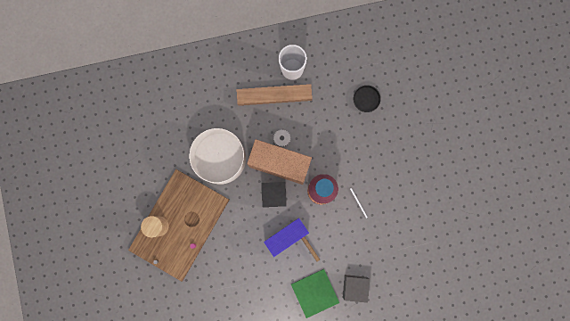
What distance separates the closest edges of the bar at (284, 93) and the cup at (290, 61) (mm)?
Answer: around 13 millimetres
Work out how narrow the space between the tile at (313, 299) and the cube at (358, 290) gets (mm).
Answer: around 9 millimetres
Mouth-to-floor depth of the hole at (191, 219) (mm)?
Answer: around 10 millimetres
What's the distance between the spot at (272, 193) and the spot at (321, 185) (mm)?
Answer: around 114 millimetres
